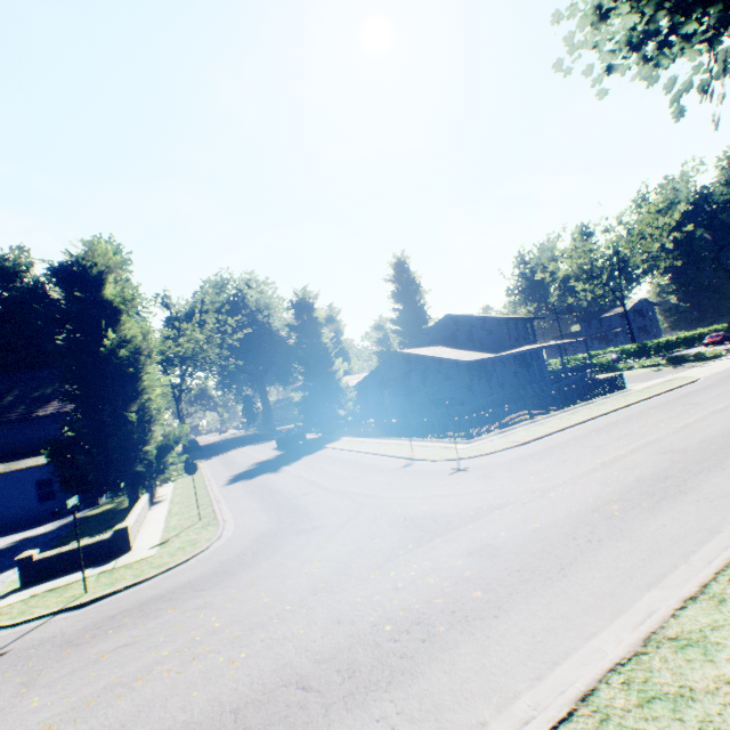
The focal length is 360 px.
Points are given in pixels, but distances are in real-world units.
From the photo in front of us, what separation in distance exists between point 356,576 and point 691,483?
8.29 metres

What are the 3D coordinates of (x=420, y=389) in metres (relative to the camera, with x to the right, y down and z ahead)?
(4.82, 2.14, 31.78)

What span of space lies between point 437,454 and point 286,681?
13.1 metres

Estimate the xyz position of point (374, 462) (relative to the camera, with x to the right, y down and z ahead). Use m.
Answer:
(0.51, 5.13, 19.20)

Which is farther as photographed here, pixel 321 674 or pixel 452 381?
pixel 452 381

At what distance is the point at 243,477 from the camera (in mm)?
23156

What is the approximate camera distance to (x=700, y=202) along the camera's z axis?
3147 inches

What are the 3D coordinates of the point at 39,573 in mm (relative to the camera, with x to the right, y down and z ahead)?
(-10107, 6461, 11328)

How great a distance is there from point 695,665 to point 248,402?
65.3 meters

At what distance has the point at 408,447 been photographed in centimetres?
2080

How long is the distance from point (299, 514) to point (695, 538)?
10483 mm

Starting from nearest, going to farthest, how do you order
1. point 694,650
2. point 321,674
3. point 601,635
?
point 694,650, point 601,635, point 321,674

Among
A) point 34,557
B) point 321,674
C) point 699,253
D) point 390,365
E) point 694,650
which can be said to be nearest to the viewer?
point 694,650

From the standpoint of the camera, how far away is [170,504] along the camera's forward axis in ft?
61.7

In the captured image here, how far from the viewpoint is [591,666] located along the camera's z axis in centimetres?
439

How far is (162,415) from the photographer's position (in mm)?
22500

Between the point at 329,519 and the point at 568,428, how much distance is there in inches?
499

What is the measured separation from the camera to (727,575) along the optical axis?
527 cm

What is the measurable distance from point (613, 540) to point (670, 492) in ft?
9.32

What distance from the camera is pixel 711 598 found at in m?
4.91

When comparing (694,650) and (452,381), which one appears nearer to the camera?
(694,650)

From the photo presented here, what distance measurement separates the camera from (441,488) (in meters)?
12.3
